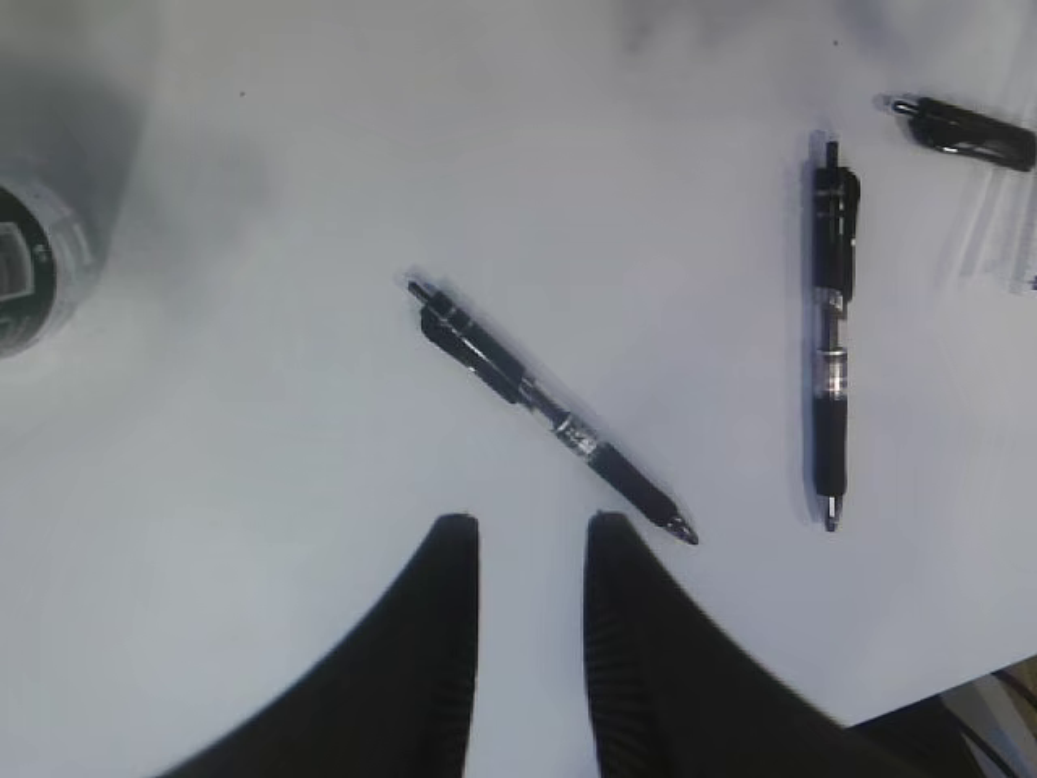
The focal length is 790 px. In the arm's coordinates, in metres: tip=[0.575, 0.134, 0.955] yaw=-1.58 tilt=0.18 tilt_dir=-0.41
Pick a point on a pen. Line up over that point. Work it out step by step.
Pen: at (448, 324)
Going straight down, the gripper lands at: (494, 356)
Offset right in the image ≈ -0.017 m
Offset up in the image ≈ 0.011 m
Image right, in the arm's axes = (cos(yaw), sin(yaw)) = (cos(-1.58), sin(-1.58)) = (-0.009, -1.000)
Image up, in the arm's axes = (-sin(yaw), cos(yaw)) = (1.000, -0.009)
Move = offset right · image right + offset up · image up = -0.017 · (-0.009, -1.000) + 0.011 · (1.000, -0.009) = (0.011, 0.017) m
Target = tip + move = (0.575, 0.134) + (0.011, 0.017) = (0.586, 0.151) m
Length of the move = √(0.011² + 0.017²) = 0.02025 m
Lined up before moving (within 0.02 m)? 0.02025 ≥ 0.02, so no
